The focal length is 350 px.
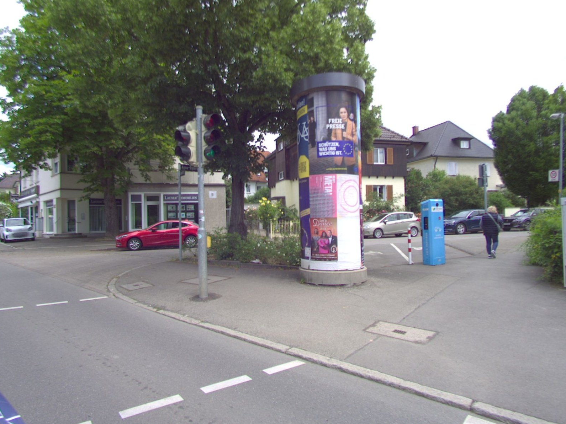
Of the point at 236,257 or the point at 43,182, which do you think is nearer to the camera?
the point at 236,257

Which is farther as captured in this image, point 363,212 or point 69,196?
point 69,196

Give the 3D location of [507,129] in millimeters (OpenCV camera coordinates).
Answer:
(18526, -6653, 30366)

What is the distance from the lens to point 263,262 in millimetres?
9460

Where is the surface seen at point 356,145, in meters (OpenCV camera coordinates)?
(1.51, -1.32, 7.36)

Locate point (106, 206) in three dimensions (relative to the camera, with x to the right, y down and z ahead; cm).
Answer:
(-1311, -41, 2571)

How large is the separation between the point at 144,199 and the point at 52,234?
403 inches

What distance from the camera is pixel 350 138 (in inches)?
285

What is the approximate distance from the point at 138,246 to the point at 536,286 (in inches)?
604

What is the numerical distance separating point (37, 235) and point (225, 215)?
15146mm

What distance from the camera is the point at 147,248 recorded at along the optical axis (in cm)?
1701

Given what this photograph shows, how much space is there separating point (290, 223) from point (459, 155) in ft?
73.1

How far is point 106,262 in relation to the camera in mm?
13737

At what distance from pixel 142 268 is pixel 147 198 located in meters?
12.6

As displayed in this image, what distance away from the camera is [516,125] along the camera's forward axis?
99.8 feet

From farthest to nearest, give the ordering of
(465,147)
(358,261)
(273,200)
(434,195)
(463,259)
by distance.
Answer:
(465,147)
(273,200)
(434,195)
(463,259)
(358,261)

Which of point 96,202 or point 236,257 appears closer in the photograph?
point 236,257

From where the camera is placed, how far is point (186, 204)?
2297 centimetres

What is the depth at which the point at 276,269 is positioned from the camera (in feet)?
31.7

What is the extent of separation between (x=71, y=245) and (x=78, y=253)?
13.5ft

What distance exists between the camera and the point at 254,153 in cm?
939

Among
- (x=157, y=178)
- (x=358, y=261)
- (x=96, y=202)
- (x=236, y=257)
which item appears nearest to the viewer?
(x=358, y=261)

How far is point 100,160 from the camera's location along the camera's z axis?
20.5m
